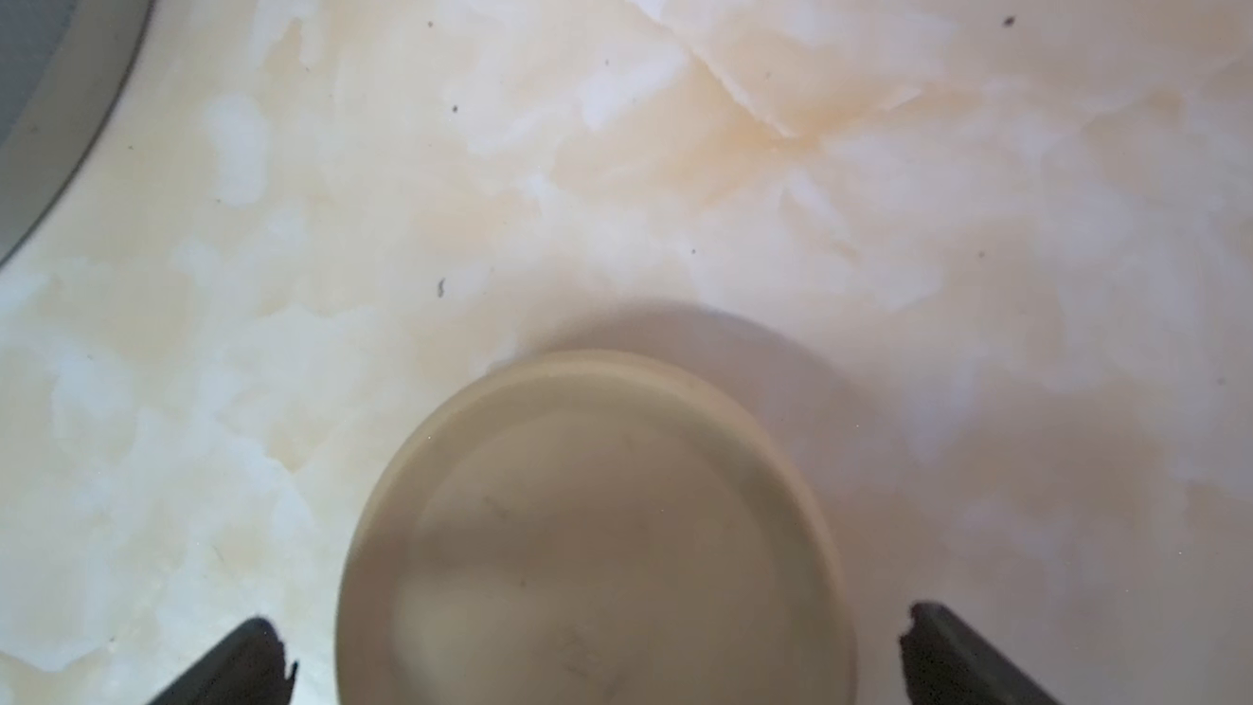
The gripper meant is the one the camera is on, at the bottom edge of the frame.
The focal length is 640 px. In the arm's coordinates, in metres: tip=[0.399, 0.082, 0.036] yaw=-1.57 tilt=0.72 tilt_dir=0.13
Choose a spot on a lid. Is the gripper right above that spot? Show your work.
Lid: pixel (599, 527)
Going straight down, the gripper lands at: (603, 638)
Offset right in the picture ≈ -0.001 m
Offset up in the picture ≈ 0.015 m
Picture right, in the arm's axes = (cos(yaw), sin(yaw)) = (cos(-1.57), sin(-1.57)) = (0.001, -1.000)
Picture up, in the arm's axes = (-sin(yaw), cos(yaw)) = (1.000, 0.001)
Move = offset right × picture right + offset up × picture up = -0.001 × (0.001, -1.000) + 0.015 × (1.000, 0.001) = (0.015, 0.001) m
Target = tip + move = (0.399, 0.082) + (0.015, 0.001) = (0.414, 0.083) m
Length of the move = √(0.015² + 0.001²) = 0.015 m
Lined up (within 0.02 m)? 0.015 < 0.02, so yes
